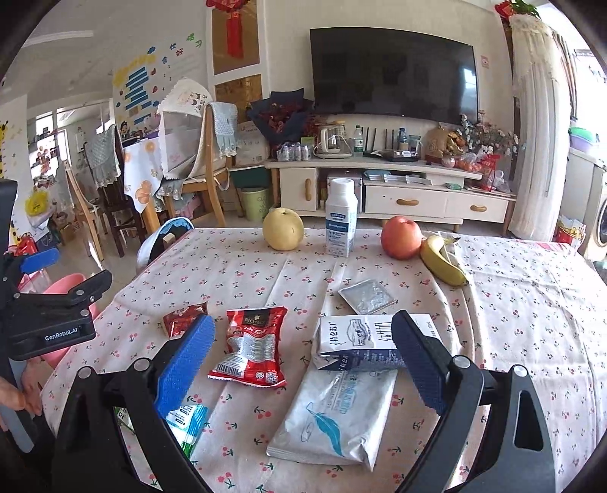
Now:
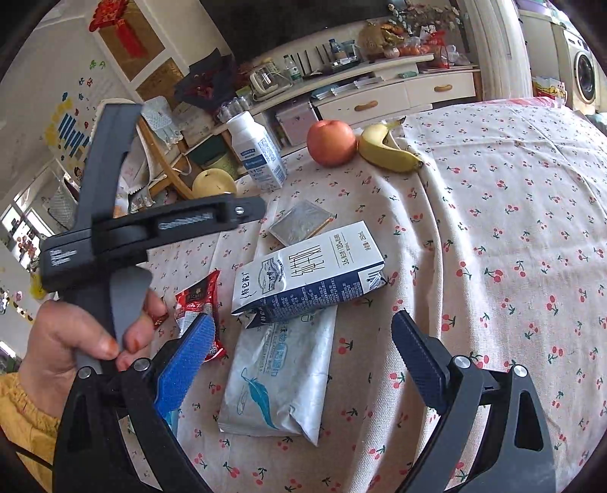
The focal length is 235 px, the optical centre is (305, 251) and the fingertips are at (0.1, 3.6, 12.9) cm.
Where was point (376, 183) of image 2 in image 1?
[433, 287]
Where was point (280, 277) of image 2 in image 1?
[369, 337]
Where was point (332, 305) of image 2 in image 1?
[396, 369]
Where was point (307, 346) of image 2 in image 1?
[375, 395]
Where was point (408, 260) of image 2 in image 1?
[454, 350]
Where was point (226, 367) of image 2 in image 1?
[285, 397]
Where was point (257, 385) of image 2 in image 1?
[324, 419]
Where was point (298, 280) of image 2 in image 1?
[384, 343]
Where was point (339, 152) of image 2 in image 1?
[408, 249]
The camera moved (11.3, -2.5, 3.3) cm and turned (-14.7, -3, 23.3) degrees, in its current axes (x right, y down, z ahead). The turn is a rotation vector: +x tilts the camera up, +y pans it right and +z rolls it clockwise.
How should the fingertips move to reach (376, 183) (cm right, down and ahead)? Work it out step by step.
In image 1: (433, 287)
Lens distortion: too large to triangulate
Estimated depth ≈ 25.6 cm
Right of the camera ≈ 8.3 cm
Down from the camera ≈ -7.9 cm
From the fingertips = (right, down, depth) − fingertips = (8.3, -7.9, 25.6) − (0.1, 3.6, 12.9) = (8.2, -11.5, 12.7) cm
If I closed now, would that point be between the fingertips? no
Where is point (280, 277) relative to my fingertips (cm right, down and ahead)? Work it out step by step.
In image 1: (369, 337)
Lens distortion: too large to triangulate
Estimated depth ≈ 19.0 cm
Right of the camera = (x − centre x) × depth / focal length = (280 − 305) × 19.0 / 235 = -2.0 cm
Down from the camera = (y − centre y) × depth / focal length = (277 − 251) × 19.0 / 235 = 2.1 cm
From the fingertips = (right, down, depth) − fingertips = (-2.0, 2.1, 19.0) − (0.1, 3.6, 12.9) = (-2.1, -1.5, 6.1) cm
If I closed now, would that point be between the fingertips? no
